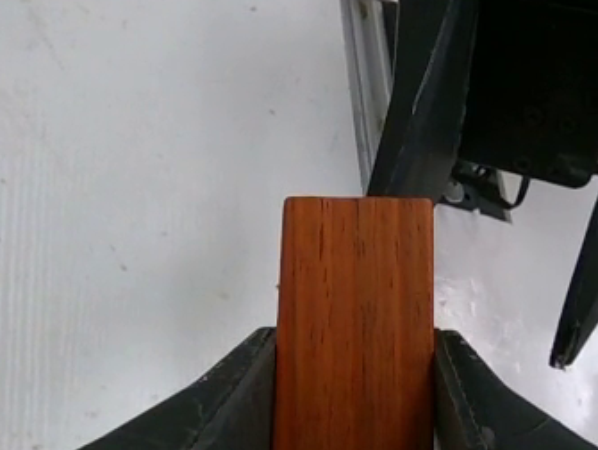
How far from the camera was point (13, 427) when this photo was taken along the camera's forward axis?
32.9 cm

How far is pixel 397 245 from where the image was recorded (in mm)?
134

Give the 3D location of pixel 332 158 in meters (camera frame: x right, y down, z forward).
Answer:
(0.026, -0.049, 0.519)

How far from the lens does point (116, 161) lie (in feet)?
1.37

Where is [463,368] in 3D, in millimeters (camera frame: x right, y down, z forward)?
(27, 24, 113)

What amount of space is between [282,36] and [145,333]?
266 mm

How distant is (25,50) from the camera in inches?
16.42

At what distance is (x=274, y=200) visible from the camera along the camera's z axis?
0.47 m

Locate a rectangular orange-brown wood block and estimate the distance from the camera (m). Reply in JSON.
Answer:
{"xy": [354, 277], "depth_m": 0.133}

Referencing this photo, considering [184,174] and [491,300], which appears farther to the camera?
[491,300]

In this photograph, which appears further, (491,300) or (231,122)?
(491,300)

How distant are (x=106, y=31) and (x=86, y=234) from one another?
14.0 centimetres

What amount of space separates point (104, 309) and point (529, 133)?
25.7 centimetres

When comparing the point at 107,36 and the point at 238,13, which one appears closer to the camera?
the point at 107,36

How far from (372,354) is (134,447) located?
0.05 metres

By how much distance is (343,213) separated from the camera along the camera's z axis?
0.14 metres

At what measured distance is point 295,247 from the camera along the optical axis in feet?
0.45

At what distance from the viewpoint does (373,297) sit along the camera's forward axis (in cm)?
13.1
